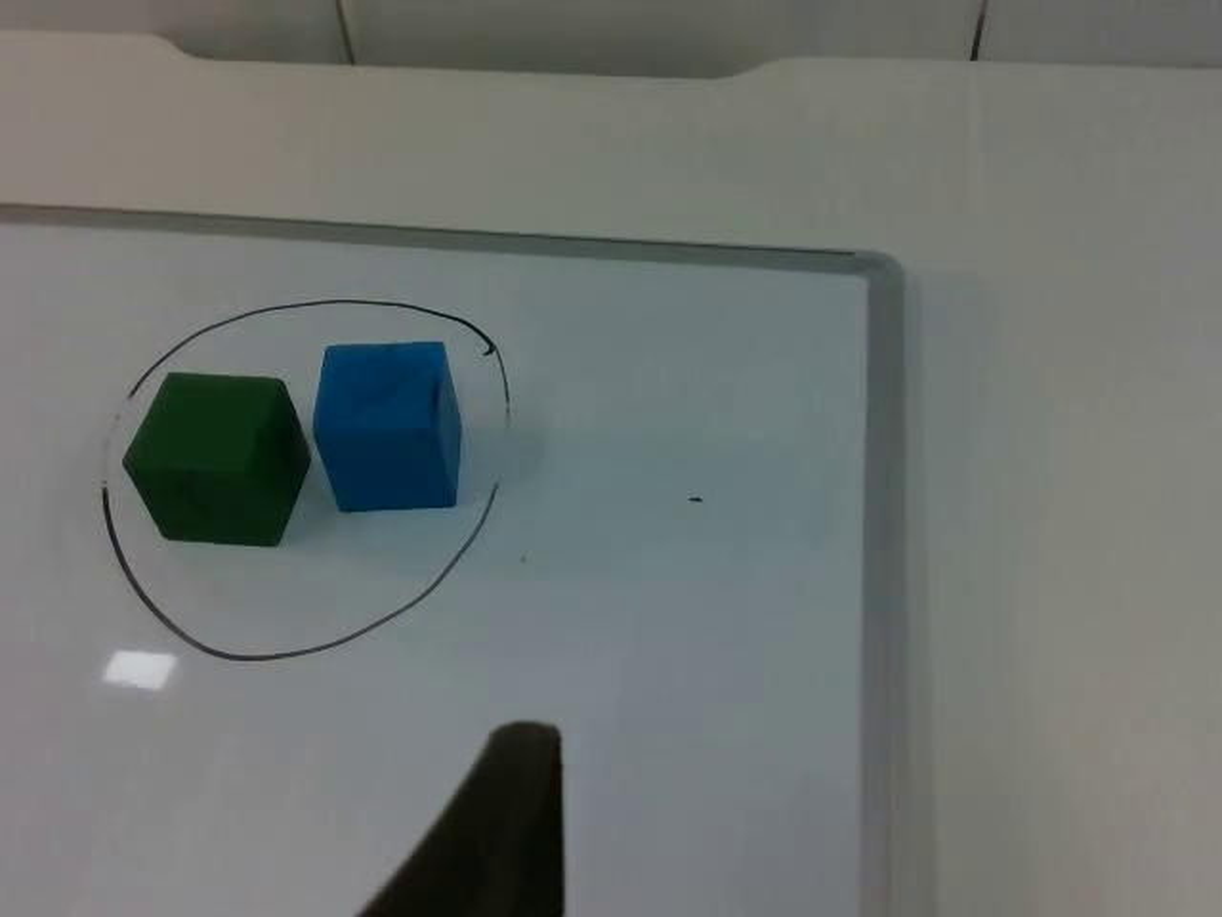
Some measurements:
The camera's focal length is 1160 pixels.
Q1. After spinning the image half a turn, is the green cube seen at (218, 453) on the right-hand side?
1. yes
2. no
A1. 1

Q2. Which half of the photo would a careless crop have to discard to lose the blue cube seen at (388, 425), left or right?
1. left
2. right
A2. 1

